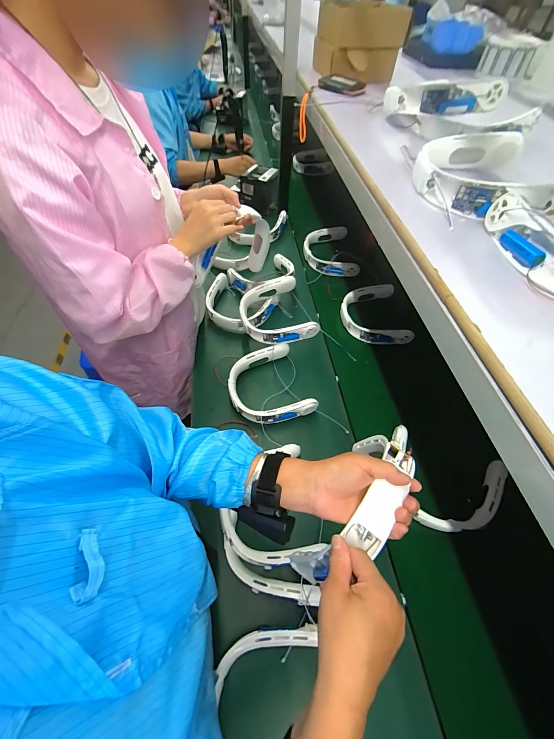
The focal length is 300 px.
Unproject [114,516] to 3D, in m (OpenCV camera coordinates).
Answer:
(-0.126, 0.114, 0.232)

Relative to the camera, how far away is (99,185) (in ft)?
1.451

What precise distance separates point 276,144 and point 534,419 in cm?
216.9

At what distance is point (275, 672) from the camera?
0.595 m

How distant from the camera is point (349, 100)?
2.524 feet

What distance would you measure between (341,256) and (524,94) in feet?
2.200

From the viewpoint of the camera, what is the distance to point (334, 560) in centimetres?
31.1

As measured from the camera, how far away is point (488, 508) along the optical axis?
635mm

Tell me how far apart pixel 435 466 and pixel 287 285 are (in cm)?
65.2

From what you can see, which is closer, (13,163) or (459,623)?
(13,163)

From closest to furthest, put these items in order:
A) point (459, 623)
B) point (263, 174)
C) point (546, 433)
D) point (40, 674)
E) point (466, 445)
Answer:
point (40, 674), point (546, 433), point (466, 445), point (459, 623), point (263, 174)

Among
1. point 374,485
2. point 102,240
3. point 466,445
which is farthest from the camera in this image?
point 466,445

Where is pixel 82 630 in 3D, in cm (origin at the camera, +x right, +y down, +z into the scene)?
(-11.7, 15.6, 17.9)

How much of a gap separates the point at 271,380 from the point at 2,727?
0.729 meters

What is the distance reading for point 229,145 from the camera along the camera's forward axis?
1664mm

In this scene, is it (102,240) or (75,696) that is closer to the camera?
(75,696)

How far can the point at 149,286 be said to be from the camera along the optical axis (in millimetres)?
554

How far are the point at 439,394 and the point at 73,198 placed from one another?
859 mm

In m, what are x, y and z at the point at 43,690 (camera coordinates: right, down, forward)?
(-0.118, 0.161, 0.150)

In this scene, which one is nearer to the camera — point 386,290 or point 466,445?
point 466,445

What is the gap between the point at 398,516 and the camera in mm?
329

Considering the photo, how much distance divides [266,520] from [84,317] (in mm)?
420

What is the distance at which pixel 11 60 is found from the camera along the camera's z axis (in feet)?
1.138
